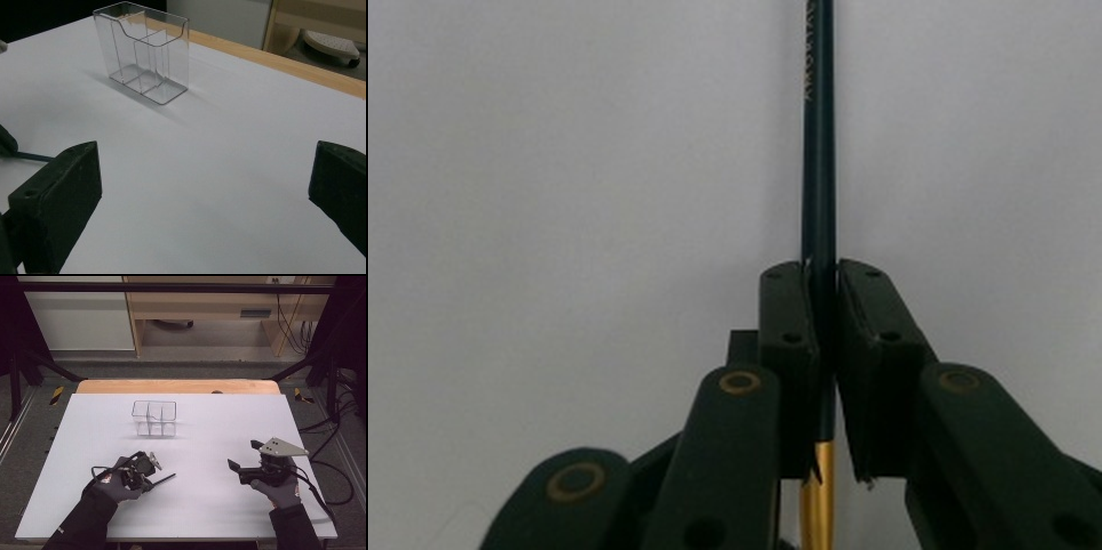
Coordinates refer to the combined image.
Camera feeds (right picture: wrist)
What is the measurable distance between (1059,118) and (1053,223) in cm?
2.5

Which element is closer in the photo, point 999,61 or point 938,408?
point 938,408

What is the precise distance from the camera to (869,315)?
7.6cm

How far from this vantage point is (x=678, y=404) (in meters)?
0.12

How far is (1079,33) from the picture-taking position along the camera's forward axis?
11.0 centimetres

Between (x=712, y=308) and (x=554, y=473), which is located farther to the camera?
(x=712, y=308)

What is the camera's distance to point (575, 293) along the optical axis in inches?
4.71

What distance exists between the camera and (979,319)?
0.11 m

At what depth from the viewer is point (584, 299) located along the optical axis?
0.12 meters

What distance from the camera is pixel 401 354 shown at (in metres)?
0.12

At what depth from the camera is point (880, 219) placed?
114 millimetres

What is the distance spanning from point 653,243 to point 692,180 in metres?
0.02

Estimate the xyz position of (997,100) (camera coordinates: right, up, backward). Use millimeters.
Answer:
(61, 41, -112)

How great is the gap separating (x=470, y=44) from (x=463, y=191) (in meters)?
0.04

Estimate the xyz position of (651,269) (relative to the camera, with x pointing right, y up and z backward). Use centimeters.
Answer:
(-1.9, 0.1, -11.8)

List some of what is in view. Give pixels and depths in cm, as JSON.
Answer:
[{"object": "slim dark-green pencil", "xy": [816, 172], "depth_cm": 10.1}]

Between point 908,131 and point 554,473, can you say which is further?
point 908,131

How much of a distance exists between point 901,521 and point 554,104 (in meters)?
0.13
